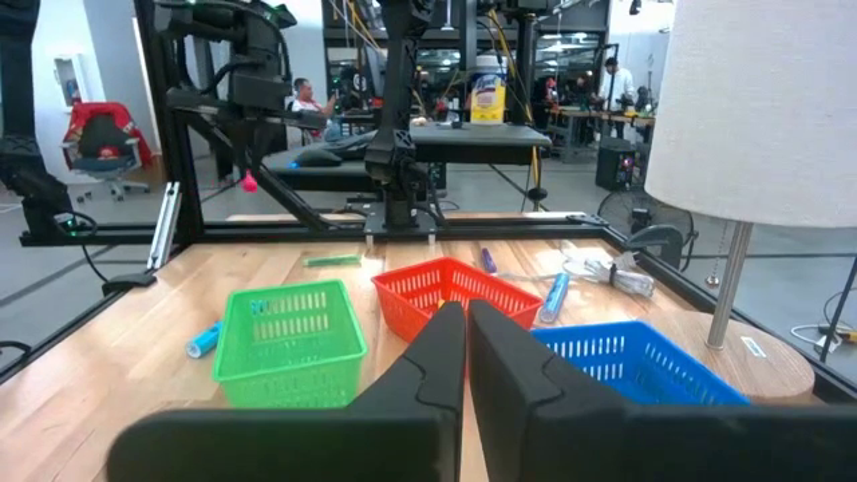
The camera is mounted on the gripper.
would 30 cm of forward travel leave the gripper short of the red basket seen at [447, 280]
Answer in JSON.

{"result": true}

